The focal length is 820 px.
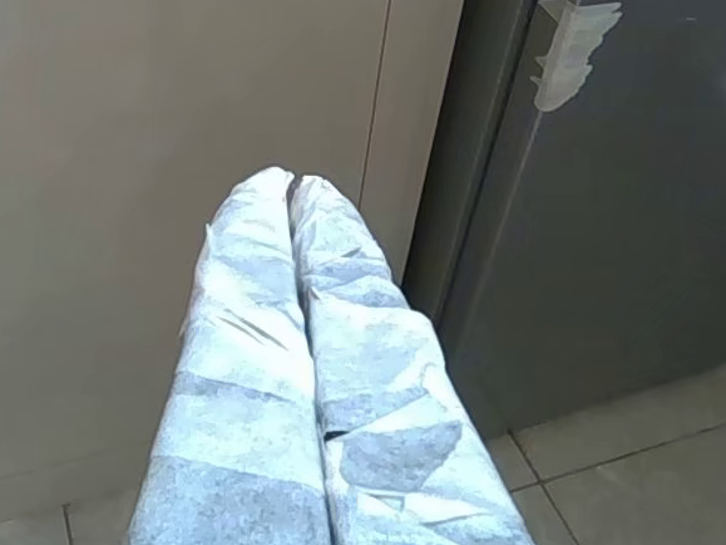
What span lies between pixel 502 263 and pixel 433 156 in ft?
0.401

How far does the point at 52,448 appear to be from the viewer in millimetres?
900

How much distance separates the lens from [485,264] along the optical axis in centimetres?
81.4

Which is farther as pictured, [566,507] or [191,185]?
[566,507]

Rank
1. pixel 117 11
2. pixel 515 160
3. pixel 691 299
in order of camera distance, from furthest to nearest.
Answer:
pixel 691 299
pixel 515 160
pixel 117 11

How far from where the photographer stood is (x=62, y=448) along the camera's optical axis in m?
0.908

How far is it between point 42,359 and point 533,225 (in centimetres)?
48.8

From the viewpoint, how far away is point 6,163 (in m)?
0.575

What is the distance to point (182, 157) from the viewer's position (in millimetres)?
656

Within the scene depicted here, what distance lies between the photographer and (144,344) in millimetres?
815

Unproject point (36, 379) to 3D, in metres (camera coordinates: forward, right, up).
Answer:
(0.790, -0.331, -0.110)

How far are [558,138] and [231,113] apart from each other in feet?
0.890

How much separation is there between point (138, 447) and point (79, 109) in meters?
0.518

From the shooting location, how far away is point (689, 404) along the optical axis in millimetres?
1205

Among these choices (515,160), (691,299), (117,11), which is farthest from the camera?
(691,299)

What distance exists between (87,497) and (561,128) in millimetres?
728

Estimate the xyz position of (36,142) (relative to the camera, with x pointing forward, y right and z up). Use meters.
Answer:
(0.572, -0.241, 0.096)

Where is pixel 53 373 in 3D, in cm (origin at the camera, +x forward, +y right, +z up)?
(79.3, -31.5, -10.3)

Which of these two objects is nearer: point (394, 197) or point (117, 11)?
point (117, 11)

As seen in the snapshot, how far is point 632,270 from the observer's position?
0.932 m

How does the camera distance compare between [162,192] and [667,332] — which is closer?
[162,192]

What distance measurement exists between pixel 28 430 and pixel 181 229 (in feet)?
1.057

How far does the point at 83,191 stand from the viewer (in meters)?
0.622
